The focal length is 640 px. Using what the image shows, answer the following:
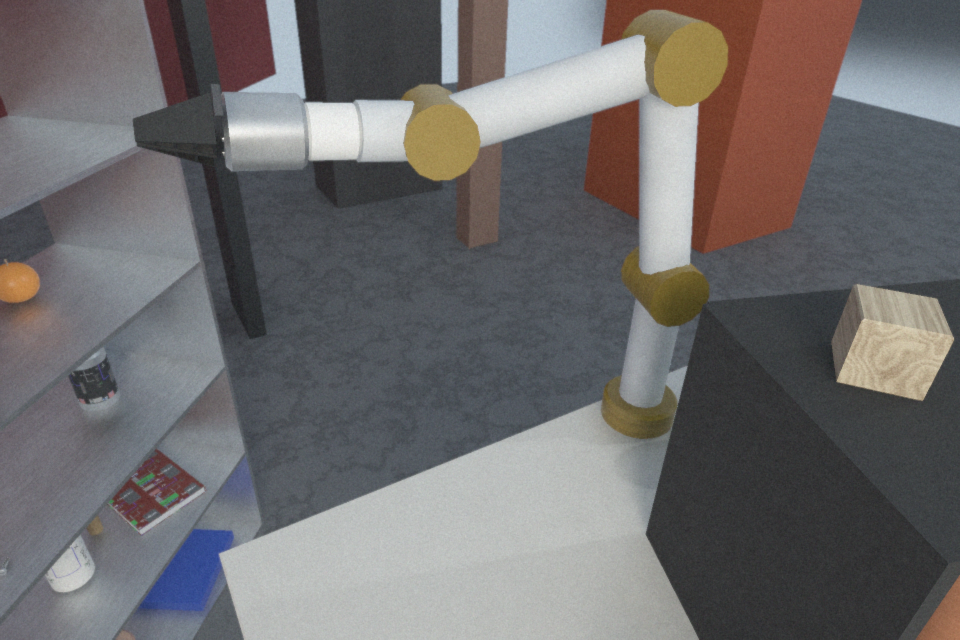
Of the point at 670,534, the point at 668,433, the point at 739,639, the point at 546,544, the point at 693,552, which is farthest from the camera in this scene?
the point at 668,433

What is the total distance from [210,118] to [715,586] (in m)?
0.525

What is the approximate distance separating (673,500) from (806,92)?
2.446m

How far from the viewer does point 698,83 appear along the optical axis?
1.727 ft

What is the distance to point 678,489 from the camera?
0.551 m

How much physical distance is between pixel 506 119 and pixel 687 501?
0.355 meters

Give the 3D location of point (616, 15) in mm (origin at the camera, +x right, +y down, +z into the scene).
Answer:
(578, -1289, 2720)

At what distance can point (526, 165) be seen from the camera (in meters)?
3.509

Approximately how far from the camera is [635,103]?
2.756 m

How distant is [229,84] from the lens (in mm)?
4577

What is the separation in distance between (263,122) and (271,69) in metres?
5.208

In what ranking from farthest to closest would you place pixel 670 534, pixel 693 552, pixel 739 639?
1. pixel 670 534
2. pixel 693 552
3. pixel 739 639

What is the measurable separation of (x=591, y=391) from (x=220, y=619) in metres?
1.104

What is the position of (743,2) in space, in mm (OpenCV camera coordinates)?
(903, -1088, 2202)

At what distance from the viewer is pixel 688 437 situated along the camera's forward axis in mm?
526

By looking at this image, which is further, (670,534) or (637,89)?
(670,534)

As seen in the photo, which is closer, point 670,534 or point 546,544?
point 670,534

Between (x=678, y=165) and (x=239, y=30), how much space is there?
191.71 inches

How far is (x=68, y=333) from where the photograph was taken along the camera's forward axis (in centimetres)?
89.1

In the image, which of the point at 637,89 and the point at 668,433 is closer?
the point at 637,89

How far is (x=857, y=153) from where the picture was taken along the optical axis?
12.601 ft

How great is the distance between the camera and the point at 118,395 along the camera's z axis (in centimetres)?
111.0

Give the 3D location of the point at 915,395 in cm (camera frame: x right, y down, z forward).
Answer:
(26.6, 4.6, 39.3)
